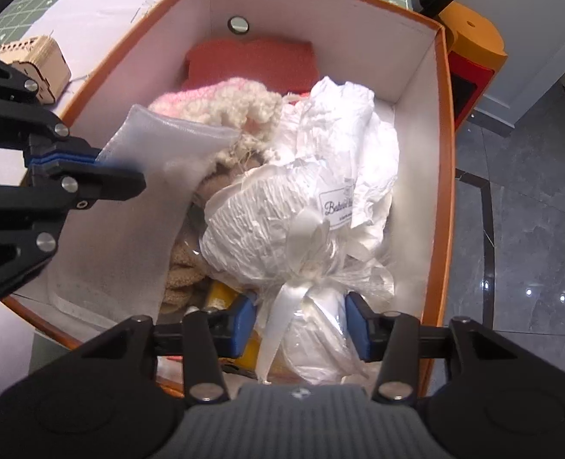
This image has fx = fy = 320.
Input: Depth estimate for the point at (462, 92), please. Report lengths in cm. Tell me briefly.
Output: 85.4 centimeters from the camera.
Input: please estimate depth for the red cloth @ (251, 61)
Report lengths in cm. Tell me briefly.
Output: 26.2 centimeters or so.
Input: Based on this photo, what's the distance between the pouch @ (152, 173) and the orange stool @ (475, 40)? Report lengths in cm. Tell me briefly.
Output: roughly 96.0 centimeters
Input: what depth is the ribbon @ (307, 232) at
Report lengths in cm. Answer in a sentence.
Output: The ribbon @ (307, 232) sits about 12.5 centimeters away.
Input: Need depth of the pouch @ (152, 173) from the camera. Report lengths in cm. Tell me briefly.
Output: Somewhere near 15.3 centimeters.
